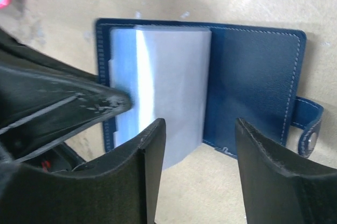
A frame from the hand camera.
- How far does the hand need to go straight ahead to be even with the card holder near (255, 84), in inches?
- About 1.1 inches.
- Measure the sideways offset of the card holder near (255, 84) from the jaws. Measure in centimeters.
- 3.9 centimeters right.
